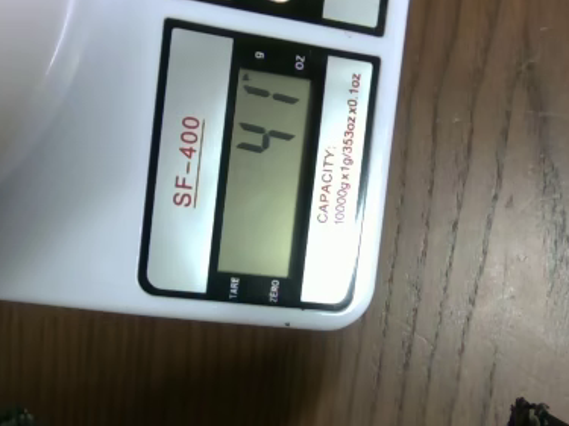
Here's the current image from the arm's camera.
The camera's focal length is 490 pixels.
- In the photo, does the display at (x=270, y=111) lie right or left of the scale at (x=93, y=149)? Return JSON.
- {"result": "right"}
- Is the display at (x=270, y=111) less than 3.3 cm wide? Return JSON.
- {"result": true}
